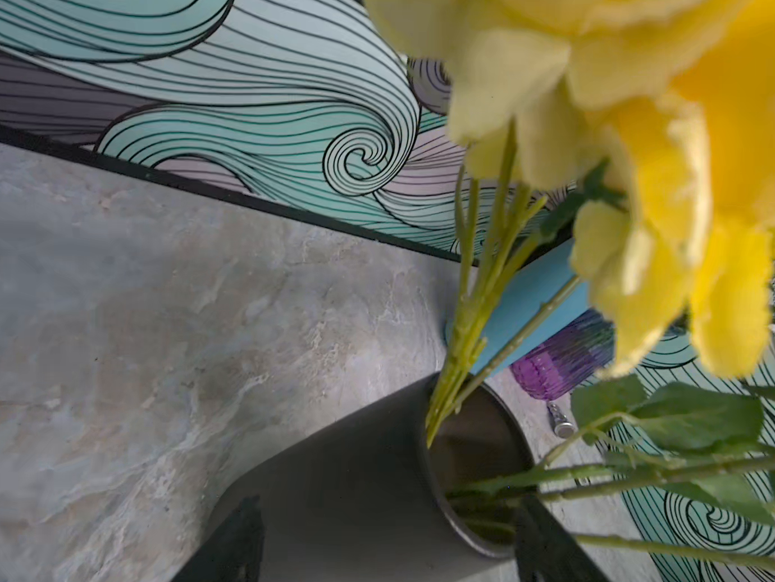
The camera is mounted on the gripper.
Scanning this photo from bottom to top, which of the black vase seen at <367, 538> or the leaf seen at <689, 419> do you reach last? -> The leaf.
To line the leaf seen at <689, 419> up vertically with the black vase seen at <367, 538> in the picture, must the leaf seen at <689, 419> slide to the right? -> No.
After turning the printed photo 180 degrees, which side of the leaf seen at <689, 419> is the black vase seen at <367, 538> on, right or left? -> Right.
